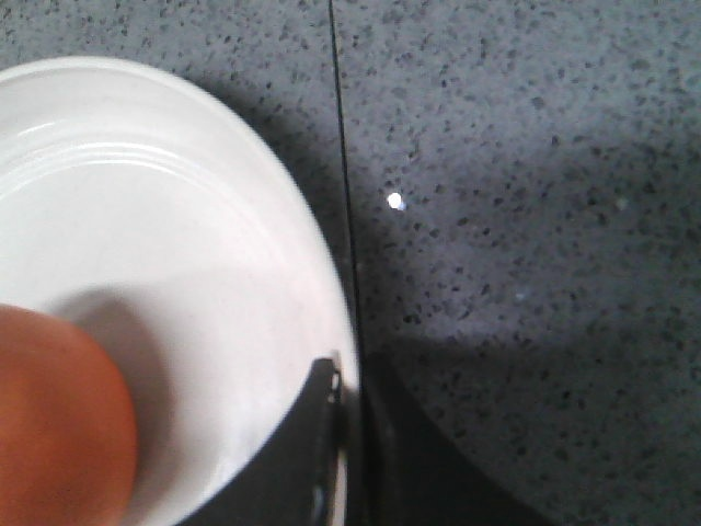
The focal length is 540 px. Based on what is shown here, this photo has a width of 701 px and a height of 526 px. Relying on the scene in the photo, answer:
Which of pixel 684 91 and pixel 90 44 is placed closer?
pixel 684 91

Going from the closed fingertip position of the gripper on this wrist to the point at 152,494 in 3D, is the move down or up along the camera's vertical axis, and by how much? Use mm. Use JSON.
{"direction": "down", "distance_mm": 34}

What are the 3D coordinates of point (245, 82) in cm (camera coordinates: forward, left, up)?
(16.5, 3.1, 5.1)

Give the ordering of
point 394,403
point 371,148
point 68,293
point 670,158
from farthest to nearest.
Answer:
1. point 68,293
2. point 371,148
3. point 670,158
4. point 394,403

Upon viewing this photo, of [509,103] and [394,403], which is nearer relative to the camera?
[394,403]

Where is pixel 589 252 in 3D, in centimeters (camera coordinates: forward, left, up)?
(12.8, -5.7, -0.1)

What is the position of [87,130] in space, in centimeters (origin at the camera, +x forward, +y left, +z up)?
(17.1, 8.2, 3.7)

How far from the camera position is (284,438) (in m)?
0.082

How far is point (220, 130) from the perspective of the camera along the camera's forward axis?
0.146 m

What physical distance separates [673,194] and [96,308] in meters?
0.160

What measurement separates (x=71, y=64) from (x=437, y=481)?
6.02 inches

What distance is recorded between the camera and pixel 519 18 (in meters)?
0.145

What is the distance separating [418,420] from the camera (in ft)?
0.282

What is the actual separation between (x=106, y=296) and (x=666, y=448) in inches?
6.01

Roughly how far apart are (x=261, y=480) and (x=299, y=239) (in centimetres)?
7.7

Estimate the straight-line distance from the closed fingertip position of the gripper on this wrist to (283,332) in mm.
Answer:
34

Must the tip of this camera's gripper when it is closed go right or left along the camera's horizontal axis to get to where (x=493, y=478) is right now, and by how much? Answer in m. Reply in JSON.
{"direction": "right", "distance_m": 0.030}

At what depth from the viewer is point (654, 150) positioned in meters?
0.128

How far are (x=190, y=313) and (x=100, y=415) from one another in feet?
0.113

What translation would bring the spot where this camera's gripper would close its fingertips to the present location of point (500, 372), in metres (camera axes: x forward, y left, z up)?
(0.012, -0.033, 0.003)

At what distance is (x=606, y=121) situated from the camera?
0.133 metres

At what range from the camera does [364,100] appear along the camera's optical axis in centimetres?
15.3

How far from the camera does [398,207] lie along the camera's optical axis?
5.64 inches

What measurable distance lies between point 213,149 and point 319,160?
1.18 inches

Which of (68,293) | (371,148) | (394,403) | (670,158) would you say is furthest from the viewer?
(68,293)

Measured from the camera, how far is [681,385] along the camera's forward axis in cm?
11.7

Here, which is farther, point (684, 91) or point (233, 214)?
point (233, 214)
